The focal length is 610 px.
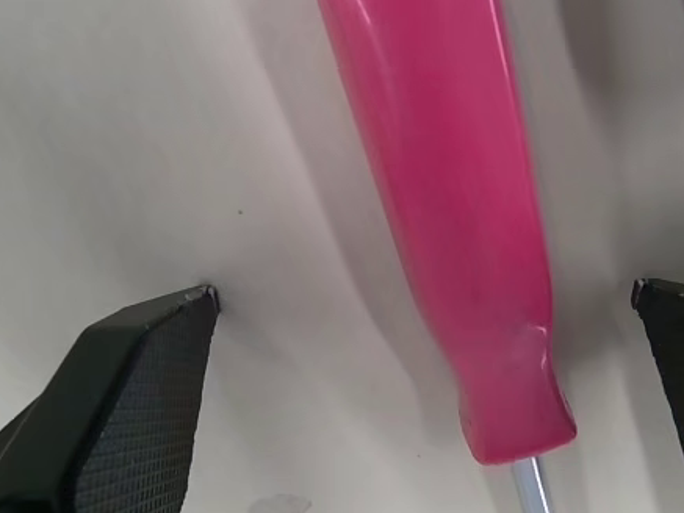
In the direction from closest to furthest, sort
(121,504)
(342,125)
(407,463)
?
1. (121,504)
2. (342,125)
3. (407,463)

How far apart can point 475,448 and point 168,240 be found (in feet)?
0.191

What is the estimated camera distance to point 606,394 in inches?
4.29

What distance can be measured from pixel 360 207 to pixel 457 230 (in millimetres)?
21

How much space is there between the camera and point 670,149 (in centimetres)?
8.8

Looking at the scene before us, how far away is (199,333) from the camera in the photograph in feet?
0.301

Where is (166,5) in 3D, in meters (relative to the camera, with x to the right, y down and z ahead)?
(-0.023, -0.033, 0.081)

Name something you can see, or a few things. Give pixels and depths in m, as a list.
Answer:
- handle (445, 150): 0.071 m

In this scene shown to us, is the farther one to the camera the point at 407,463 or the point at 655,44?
the point at 407,463

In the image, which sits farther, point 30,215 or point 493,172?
point 30,215

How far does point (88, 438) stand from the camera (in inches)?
2.41

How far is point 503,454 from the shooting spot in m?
0.096

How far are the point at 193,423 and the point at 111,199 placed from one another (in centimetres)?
3.5

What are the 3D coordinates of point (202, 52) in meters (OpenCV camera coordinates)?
(-0.019, -0.028, 0.084)

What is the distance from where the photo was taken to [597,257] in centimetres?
9.7

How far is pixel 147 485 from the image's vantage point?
0.238 ft

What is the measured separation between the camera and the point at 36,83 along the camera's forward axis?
85 mm

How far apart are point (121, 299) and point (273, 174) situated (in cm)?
3.3
